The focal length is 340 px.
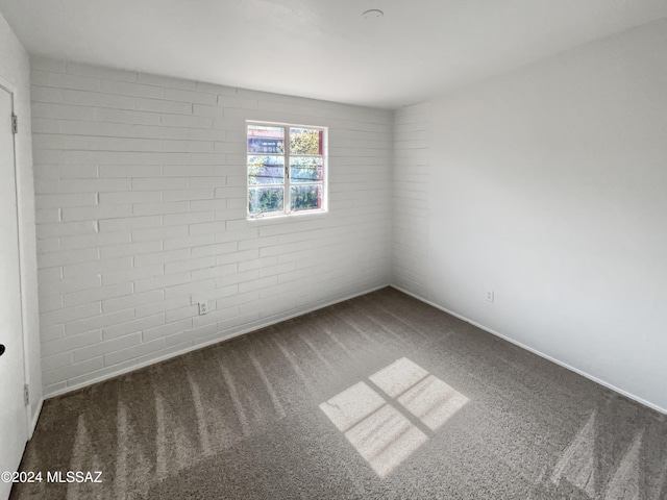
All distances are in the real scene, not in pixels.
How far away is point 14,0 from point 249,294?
2.61 m

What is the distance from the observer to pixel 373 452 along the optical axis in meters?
2.06

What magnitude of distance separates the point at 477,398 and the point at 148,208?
300 cm

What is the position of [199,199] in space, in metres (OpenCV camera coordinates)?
(-1.21, -0.46, 3.07)

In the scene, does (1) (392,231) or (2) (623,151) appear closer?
(2) (623,151)

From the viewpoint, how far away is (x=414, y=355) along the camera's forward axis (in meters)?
3.12

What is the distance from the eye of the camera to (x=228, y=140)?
318 cm

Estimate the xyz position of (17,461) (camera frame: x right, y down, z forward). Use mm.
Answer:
(-1755, 1177, 1885)

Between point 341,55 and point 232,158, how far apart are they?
139 cm

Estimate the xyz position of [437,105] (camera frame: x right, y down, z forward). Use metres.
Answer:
(1.17, -1.63, 3.83)

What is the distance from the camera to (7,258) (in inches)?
71.6

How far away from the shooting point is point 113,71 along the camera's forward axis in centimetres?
256

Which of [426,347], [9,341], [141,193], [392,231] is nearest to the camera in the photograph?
[9,341]

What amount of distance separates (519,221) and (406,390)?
1.86 meters

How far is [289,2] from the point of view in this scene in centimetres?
170

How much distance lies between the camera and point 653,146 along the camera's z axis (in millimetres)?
2277

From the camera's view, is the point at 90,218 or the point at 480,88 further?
the point at 480,88

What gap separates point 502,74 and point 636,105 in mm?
1121

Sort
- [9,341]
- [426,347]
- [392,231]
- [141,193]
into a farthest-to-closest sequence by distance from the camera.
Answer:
[392,231] > [426,347] > [141,193] > [9,341]

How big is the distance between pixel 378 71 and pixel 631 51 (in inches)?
67.9

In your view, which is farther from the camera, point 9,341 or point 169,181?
point 169,181

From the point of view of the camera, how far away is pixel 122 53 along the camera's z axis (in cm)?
229

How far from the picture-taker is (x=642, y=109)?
230 centimetres
